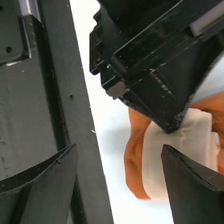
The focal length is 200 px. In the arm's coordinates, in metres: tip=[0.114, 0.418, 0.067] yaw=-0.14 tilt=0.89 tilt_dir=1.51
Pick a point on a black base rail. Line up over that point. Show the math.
Black base rail: at (71, 103)
Spot straight below the gripper: (122, 140)
Offset right in the picture ~ -0.056 m
Offset up in the picture ~ 0.040 m
Picture right, in the arm's axes = (cos(yaw), sin(yaw)) = (cos(-0.14), sin(-0.14)) = (0.990, -0.140)
Picture up, in the arm's axes = (-sin(yaw), cos(yaw)) = (0.140, 0.990)
Move = offset right * picture right + offset up * picture up = -0.056 * (0.990, -0.140) + 0.040 * (0.140, 0.990) = (-0.050, 0.047) m
New position = tip + move = (0.114, 0.418) + (-0.050, 0.047) = (0.064, 0.465) m
Length of the move = sqrt((-0.050)**2 + 0.047**2) = 0.069 m
Lined up before moving (within 0.02 m)? 0.069 >= 0.02, so no
